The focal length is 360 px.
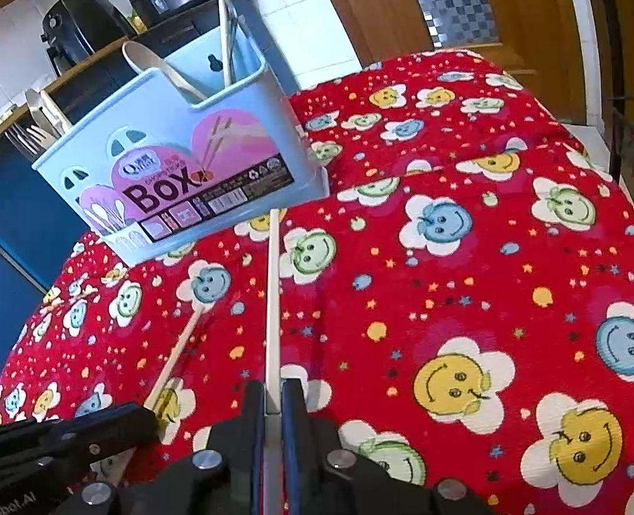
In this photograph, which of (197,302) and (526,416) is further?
(197,302)

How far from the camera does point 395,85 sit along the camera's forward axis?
0.34 m

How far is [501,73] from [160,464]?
1.369 ft

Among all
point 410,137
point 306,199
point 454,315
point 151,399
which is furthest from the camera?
point 410,137

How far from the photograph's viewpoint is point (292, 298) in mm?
190

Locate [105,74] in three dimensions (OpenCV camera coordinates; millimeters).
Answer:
(-479, -458, 672)

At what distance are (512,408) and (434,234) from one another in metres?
0.10

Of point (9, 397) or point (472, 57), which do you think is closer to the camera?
point (9, 397)

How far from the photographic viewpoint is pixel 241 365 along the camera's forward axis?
0.17 meters

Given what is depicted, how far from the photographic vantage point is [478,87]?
11.24 inches

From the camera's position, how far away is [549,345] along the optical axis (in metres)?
0.11

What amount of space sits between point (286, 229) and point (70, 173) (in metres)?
0.17

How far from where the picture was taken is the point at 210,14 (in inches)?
37.90

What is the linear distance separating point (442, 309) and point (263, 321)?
0.09 metres

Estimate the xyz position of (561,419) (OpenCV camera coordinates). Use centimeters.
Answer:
(8.6, 5.1, 9.3)

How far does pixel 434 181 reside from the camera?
0.651ft

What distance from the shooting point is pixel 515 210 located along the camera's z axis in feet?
0.55

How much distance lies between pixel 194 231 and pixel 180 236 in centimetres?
1.3

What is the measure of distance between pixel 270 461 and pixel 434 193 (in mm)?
158

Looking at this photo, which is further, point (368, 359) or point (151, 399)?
point (151, 399)

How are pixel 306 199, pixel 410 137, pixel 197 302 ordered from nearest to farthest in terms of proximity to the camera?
pixel 197 302 < pixel 306 199 < pixel 410 137

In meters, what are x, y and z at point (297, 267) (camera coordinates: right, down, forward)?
(-0.011, 0.006, 0.203)

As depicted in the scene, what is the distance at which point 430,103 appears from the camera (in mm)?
301
